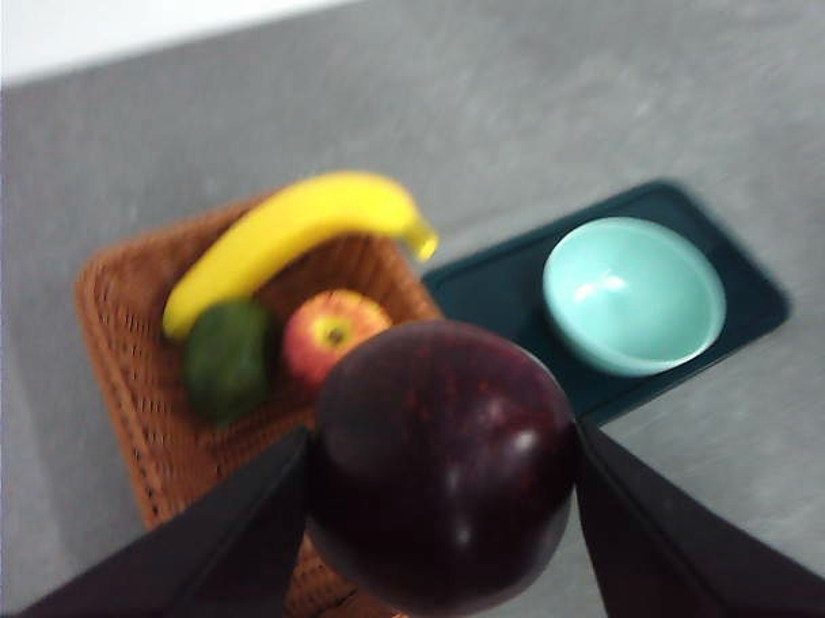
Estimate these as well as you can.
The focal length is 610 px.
Suppose a laser rangefinder on the camera measures both. Which reflection returns later, the green fruit at (229, 357) or the dark maroon plum at (443, 464)?
Answer: The green fruit
If the robot turned its wrist camera as little as possible so that the wicker basket at (122, 374) ended up dead centre, would it turn left or right?
Answer: Left
Which half of the photo could be discarded by mistake without losing the part of the wicker basket at (122, 374), right or left?
Answer: Right
If a lamp at the camera lit two equally pale objects, which would get more light, the banana at (292, 233) or the dark maroon plum at (443, 464)?
Answer: The dark maroon plum
Would the NumPy slice img[:, img.shape[1] // 2:] include the green fruit at (229, 357)?
Answer: No
If you cropped rows off the bottom of the photo one at a time, which of the banana at (292, 233) or the red-and-yellow apple at (333, 336) would disappear first?
Answer: The red-and-yellow apple
